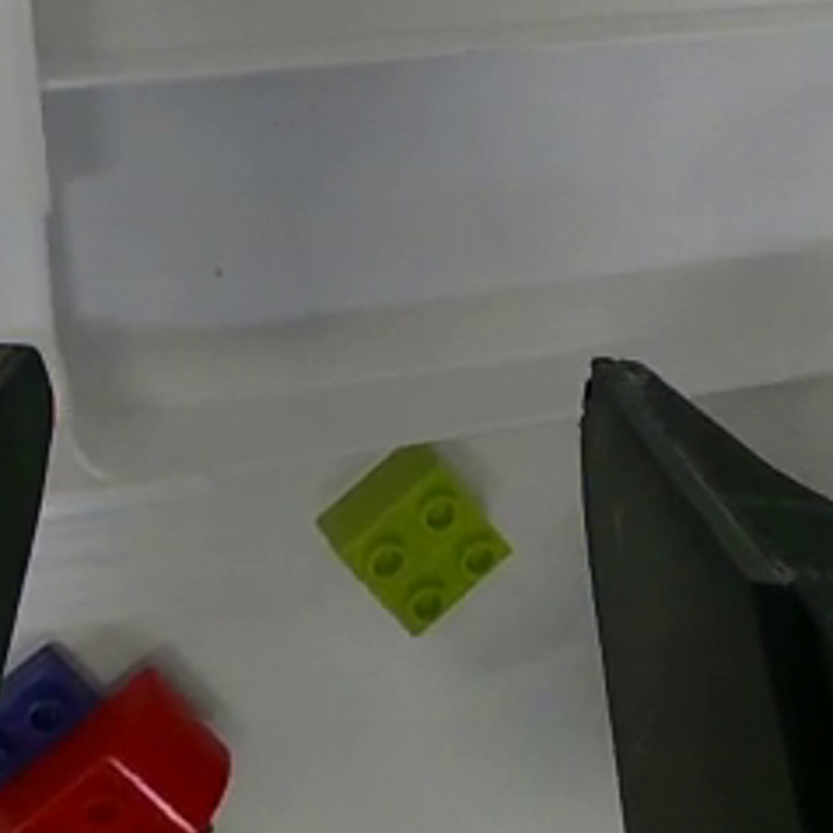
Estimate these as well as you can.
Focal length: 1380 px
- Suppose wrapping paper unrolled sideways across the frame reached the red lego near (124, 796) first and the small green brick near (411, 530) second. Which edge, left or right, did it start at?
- left
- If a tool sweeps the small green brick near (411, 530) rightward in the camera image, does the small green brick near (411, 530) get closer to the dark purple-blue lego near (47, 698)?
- no
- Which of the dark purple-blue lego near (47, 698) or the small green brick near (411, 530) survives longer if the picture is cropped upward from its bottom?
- the small green brick
